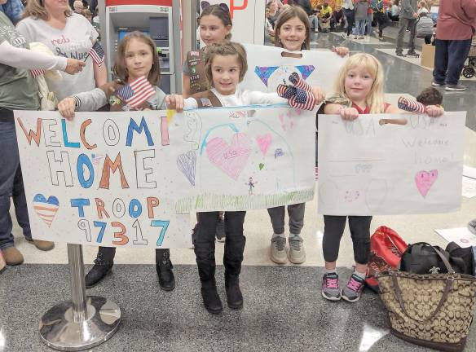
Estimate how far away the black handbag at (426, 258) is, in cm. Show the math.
Edge pixels: (399, 268), (447, 268)
Physical span: about 21.5 cm
Apparent span = 447 - 399 = 48 px
Focal length: about 490 px
Distance = focal length * physical span / apparent span = 490 * 21.5 / 48 = 219.5 cm
